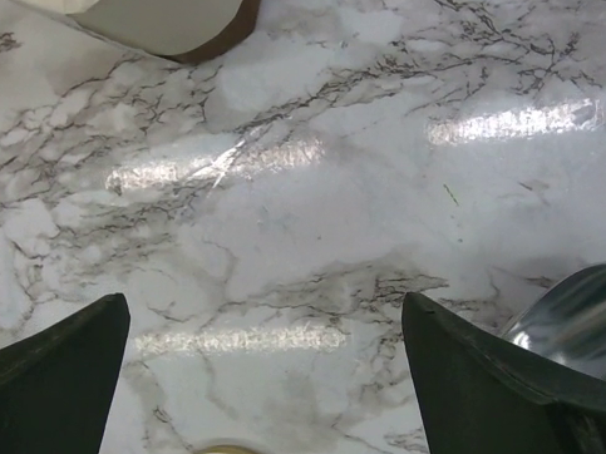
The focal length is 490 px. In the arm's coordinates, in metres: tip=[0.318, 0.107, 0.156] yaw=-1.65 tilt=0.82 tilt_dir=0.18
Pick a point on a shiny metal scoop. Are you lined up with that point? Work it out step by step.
Shiny metal scoop: pixel (601, 324)
Going straight down, the gripper lands at: (339, 253)
Offset right in the image ≈ 0.116 m
Offset up in the image ≈ -0.020 m
Image right, in the arm's axes = (cos(yaw), sin(yaw)) = (cos(-1.65), sin(-1.65)) = (-0.079, -0.997)
Image up, in the arm's axes = (-sin(yaw), cos(yaw)) = (0.997, -0.079)
Move = offset right × image right + offset up × image up = 0.116 × (-0.079, -0.997) + (-0.020) × (0.997, -0.079) = (-0.029, -0.114) m
Target = tip + move = (0.318, 0.107) + (-0.029, -0.114) = (0.289, -0.007) m
Length of the move = √((-0.029)² + (-0.114)²) = 0.118 m
Lined up (within 0.02 m)? 0.118 ≥ 0.02, so no
